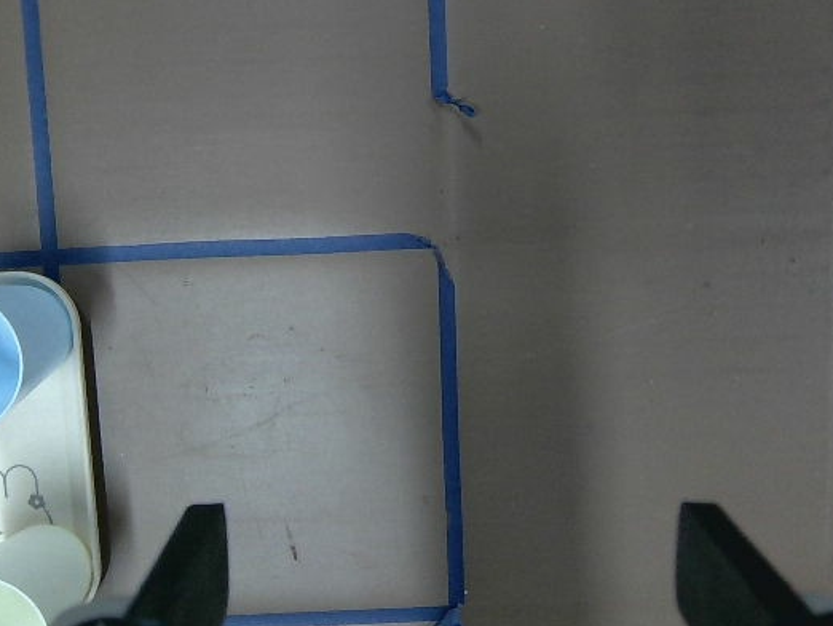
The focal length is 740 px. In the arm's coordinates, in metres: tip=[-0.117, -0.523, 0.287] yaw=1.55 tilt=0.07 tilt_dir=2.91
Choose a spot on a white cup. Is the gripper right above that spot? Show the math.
White cup: at (2, 601)
Going straight down, the gripper lands at: (419, 323)
Offset right in the picture ≈ -0.264 m
Offset up in the picture ≈ -0.170 m
Picture right, in the arm's axes = (cos(yaw), sin(yaw)) = (cos(1.55), sin(1.55)) = (0.021, 1.000)
Picture up, in the arm's axes = (-sin(yaw), cos(yaw)) = (-1.000, 0.021)
Move = offset right × picture right + offset up × picture up = -0.264 × (0.021, 1.000) + (-0.170) × (-1.000, 0.021) = (0.164, -0.268) m
New position = tip + move = (-0.117, -0.523) + (0.164, -0.268) = (0.047, -0.791) m
Distance to move = √(0.164² + (-0.268)²) = 0.314 m
Lined up (within 0.02 m)? 0.314 ≥ 0.02, so no
